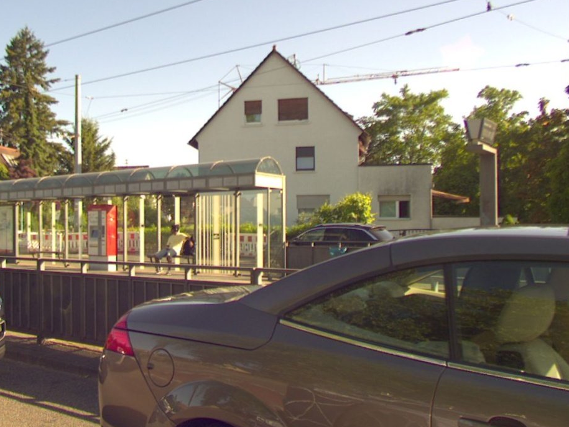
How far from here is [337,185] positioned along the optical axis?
36636 millimetres

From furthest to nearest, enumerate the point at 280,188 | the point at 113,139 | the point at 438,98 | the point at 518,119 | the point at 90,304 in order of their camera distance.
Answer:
the point at 113,139, the point at 438,98, the point at 518,119, the point at 280,188, the point at 90,304

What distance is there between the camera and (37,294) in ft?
21.6

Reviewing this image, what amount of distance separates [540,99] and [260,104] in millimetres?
14992

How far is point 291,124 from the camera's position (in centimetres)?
3687

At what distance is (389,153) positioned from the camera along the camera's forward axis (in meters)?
58.3

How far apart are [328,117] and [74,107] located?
49.0 feet

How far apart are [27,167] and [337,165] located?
27.4m

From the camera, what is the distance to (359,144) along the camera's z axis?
128 feet

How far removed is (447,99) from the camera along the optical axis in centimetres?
5671

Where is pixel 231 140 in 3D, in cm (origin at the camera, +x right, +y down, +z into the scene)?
(-323, -423, 3715)

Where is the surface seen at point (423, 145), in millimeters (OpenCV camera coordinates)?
(11342, -5530, 55892)

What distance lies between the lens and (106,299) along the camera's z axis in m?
6.04

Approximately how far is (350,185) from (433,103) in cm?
2337

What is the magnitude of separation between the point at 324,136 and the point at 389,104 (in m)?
24.8

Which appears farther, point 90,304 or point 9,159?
point 9,159

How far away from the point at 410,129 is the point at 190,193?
136ft

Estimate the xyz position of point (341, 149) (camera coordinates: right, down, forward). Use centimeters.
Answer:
(305, -354, 3664)

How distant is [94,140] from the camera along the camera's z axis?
61530 mm

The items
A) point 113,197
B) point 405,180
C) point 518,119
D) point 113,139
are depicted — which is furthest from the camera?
point 113,139

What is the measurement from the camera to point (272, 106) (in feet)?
121

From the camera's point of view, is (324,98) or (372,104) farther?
(372,104)

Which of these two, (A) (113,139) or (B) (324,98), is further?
(A) (113,139)
